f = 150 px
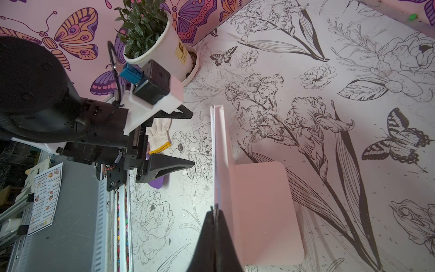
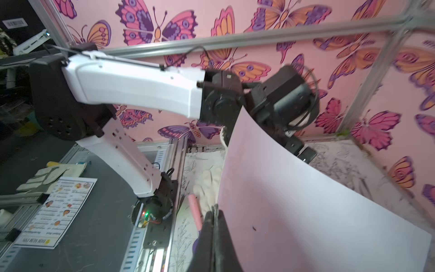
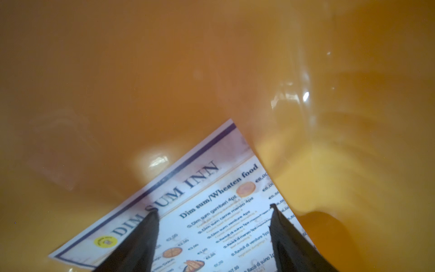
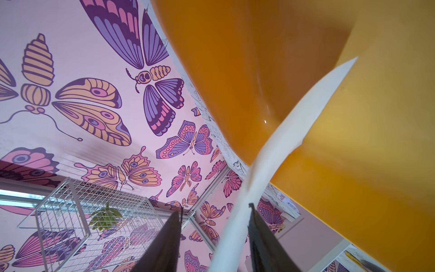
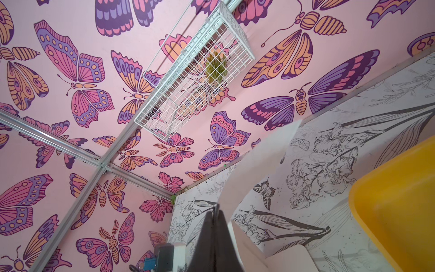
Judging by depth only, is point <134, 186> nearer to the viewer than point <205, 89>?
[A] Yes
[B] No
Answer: B
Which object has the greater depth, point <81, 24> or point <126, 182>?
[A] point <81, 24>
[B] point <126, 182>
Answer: B
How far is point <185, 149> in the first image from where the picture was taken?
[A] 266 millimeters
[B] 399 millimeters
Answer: B
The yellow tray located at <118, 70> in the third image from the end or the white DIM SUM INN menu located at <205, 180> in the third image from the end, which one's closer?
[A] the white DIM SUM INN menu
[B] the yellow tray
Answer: B
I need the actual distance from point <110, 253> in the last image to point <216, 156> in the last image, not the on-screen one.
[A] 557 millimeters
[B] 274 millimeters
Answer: A
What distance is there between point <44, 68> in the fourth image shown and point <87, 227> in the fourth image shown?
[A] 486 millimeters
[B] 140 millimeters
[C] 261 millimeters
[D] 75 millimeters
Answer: C
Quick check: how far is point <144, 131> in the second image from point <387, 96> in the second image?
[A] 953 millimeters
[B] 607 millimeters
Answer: A
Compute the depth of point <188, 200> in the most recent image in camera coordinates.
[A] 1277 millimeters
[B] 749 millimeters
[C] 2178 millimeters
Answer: B
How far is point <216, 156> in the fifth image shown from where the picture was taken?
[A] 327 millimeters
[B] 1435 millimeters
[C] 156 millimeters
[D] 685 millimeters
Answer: D
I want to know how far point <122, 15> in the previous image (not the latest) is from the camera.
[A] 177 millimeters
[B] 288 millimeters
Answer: B
